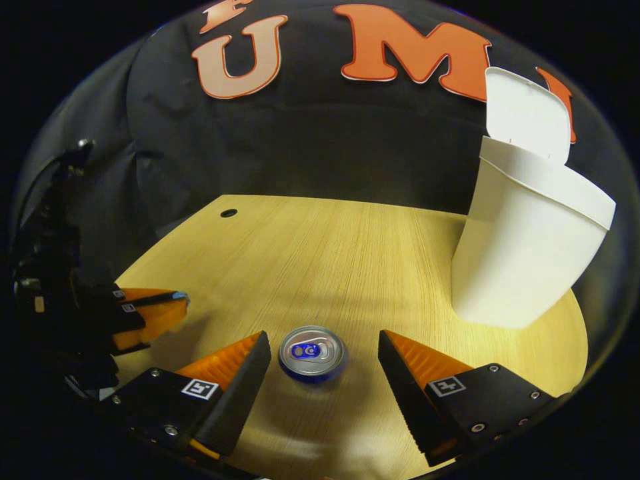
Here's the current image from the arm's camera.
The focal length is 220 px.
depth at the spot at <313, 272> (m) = 0.381
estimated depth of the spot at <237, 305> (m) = 0.319
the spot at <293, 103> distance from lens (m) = 0.410
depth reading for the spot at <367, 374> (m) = 0.212
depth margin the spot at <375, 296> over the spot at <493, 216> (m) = 0.131
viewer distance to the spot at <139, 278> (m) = 0.371
